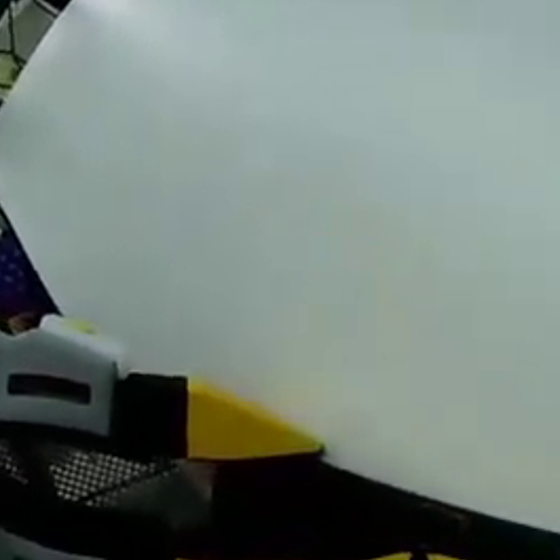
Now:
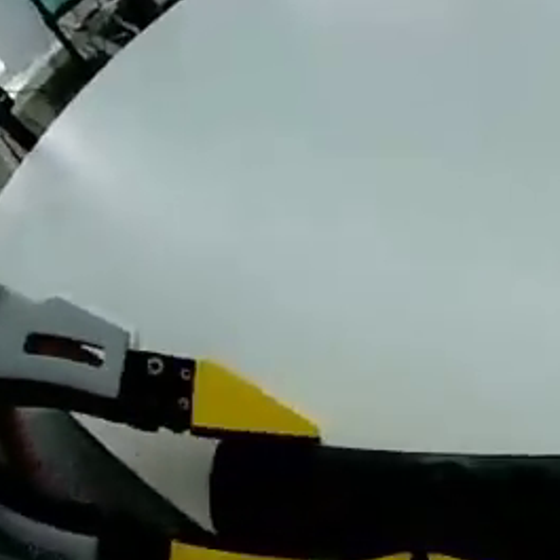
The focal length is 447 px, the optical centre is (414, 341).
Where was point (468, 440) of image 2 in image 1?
[480, 464]
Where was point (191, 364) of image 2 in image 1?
[183, 384]
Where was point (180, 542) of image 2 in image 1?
[184, 559]
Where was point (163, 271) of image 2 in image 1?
[180, 183]
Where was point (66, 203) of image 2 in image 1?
[88, 80]
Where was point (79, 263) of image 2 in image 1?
[96, 155]
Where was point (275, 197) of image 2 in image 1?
[309, 109]
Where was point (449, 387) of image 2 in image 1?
[473, 402]
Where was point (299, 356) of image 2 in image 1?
[316, 323]
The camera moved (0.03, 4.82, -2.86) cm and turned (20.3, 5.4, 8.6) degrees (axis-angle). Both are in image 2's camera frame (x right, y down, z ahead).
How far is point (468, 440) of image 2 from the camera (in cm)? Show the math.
Match in image 1: (480, 464)
Lens distortion: small
Without the rotation = (480, 464) rotated by (-20.3, -5.4, -8.6) degrees = (479, 647)
Shift in y = 647 - 440 = 207 px
Pixels from centre = 647 - 341 = 306 px
Depth = (focal length · move down - pixels from centre · move ahead) / shift = (447 · 4.82 - 306 · (-2.86)) / 207 = (2154.54 - (-875.16)) / 207 = 3029.7 / 207 = 14.6 cm
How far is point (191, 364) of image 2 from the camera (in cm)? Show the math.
Match in image 1: (183, 384)
Lens distortion: too large to triangulate
Estimated depth ≈ 11.5 cm
